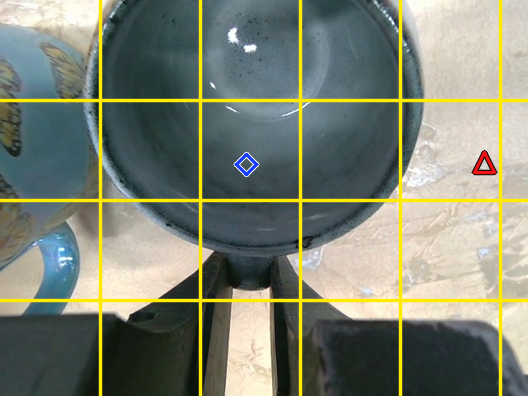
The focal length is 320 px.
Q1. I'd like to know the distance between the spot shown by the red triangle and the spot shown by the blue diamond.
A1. They're about 141 millimeters apart.

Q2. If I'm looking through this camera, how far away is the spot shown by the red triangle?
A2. About 176 millimeters from the camera.

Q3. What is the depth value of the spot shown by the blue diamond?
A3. Estimated at 114 millimeters.

